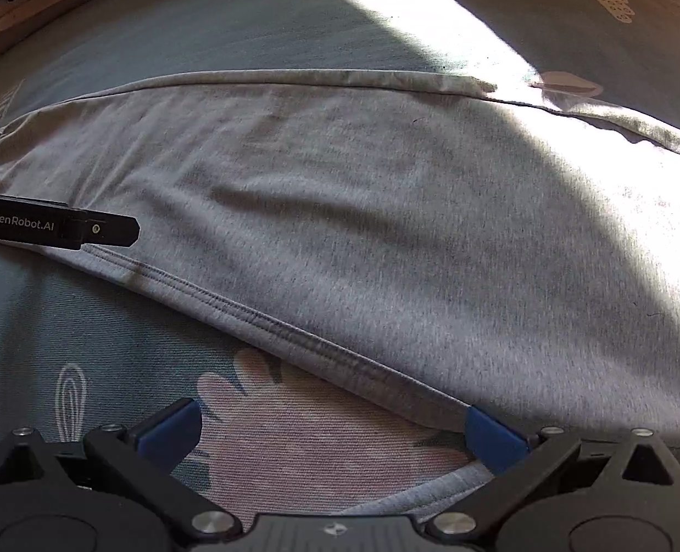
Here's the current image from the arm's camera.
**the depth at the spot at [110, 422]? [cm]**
20.1 centimeters.

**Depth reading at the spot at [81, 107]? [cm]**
34.1 centimeters.

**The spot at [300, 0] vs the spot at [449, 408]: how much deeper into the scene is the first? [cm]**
20.2 centimeters.

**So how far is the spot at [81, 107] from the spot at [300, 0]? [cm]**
25.9 centimeters.

